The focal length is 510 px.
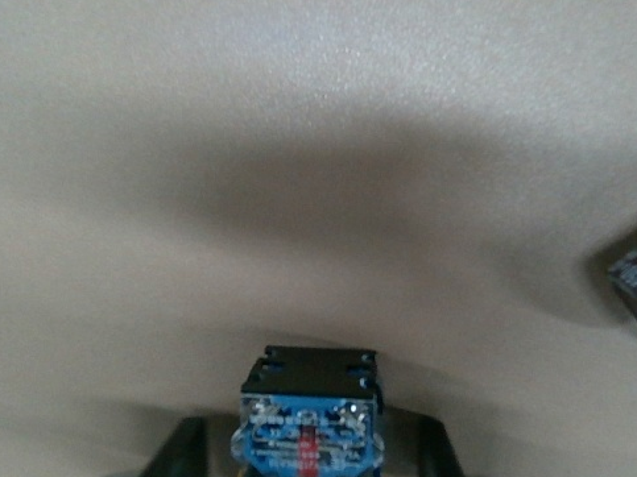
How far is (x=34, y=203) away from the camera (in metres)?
0.146

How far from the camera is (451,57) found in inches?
4.89

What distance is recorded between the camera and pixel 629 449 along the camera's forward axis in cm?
14.0

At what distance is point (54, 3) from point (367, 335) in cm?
11.8

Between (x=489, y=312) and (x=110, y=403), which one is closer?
(x=489, y=312)

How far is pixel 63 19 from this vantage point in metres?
0.134

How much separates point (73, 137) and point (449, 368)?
0.120m

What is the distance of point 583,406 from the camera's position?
5.45 inches

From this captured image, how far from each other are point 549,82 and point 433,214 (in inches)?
1.68

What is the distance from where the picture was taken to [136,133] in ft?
0.453

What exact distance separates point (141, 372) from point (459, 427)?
0.312ft

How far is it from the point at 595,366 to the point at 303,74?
111 mm

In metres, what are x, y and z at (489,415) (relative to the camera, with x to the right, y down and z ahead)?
(0.050, 0.051, 0.143)

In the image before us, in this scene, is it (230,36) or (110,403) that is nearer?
(230,36)

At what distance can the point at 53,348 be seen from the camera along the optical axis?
0.508 ft

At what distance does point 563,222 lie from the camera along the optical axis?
0.422ft

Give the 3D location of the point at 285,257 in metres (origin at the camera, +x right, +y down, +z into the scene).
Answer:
(-0.009, 0.005, 0.140)

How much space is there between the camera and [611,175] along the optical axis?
125 mm

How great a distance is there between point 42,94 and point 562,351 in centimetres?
15.6

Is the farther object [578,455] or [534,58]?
[578,455]

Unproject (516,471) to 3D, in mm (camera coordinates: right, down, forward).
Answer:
(59, 69, 145)
